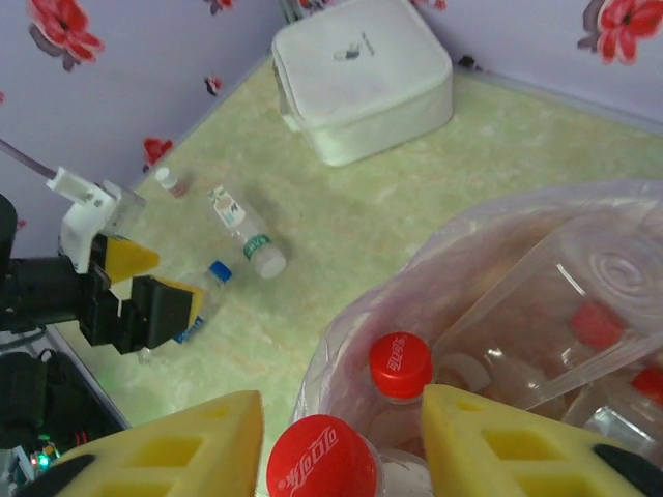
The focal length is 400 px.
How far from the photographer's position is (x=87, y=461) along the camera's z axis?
61 millimetres

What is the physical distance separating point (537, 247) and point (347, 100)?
0.416 m

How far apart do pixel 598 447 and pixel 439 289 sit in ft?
0.483

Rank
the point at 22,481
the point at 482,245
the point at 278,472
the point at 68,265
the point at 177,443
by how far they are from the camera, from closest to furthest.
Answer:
1. the point at 177,443
2. the point at 278,472
3. the point at 482,245
4. the point at 68,265
5. the point at 22,481

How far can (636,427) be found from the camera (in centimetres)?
22.1

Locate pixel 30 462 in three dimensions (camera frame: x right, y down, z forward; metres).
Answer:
(-0.393, 0.276, 0.517)

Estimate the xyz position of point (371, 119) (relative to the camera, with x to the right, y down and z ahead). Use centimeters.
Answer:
(5.0, -17.7, 54.9)

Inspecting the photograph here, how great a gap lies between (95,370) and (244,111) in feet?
1.592

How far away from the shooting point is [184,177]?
690mm

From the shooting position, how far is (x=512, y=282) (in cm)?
22.1

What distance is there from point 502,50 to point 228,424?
692mm

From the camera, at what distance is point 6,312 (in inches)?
11.63

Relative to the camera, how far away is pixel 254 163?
666 mm

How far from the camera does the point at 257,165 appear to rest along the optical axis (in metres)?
0.662

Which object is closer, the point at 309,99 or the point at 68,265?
the point at 68,265

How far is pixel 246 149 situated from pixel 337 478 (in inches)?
25.09

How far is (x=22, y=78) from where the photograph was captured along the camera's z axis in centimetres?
57.7

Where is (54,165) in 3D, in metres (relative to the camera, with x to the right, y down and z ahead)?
(-0.465, -0.140, 0.663)

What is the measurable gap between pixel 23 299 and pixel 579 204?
37.0cm

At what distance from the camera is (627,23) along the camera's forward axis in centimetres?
47.9

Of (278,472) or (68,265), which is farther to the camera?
(68,265)

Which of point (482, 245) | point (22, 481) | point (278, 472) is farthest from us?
point (22, 481)
